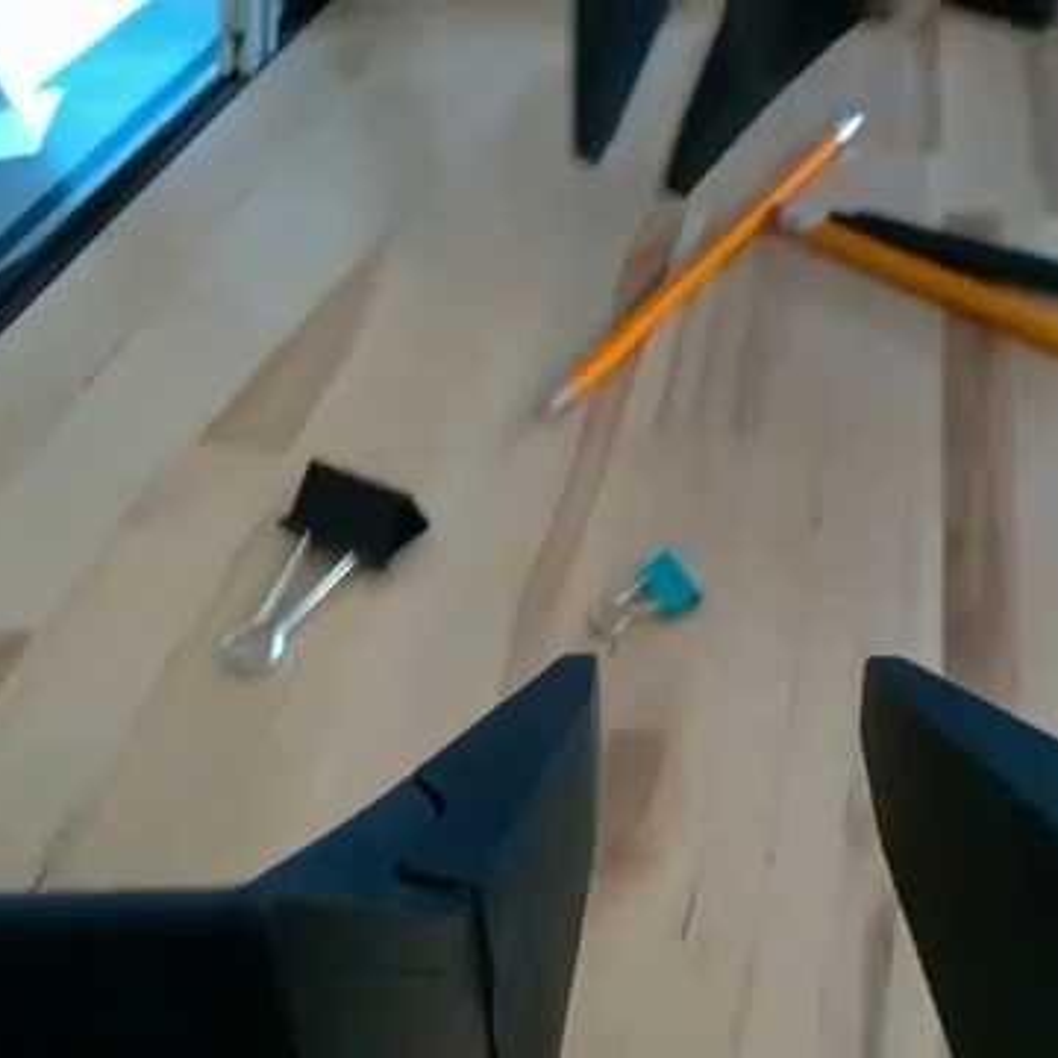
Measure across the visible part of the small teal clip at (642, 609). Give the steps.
Physical size ~ 2.4 cm
Endpoints: (612, 636), (688, 571)
Size in pixels = sqrt((688 - 612)**2 + (636 - 571)**2) = 100 px
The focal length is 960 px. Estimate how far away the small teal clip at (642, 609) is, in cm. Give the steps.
Distance from the camera = focal length * physical size / size in pixels = 960 * 2.4 / 100 = 23.0 cm
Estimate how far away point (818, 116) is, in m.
0.38
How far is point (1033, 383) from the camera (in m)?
0.27
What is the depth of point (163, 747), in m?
0.21
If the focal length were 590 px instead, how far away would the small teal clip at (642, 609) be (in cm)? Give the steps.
Distance from the camera = focal length * physical size / size in pixels = 590 * 2.4 / 100 = 14.2 cm
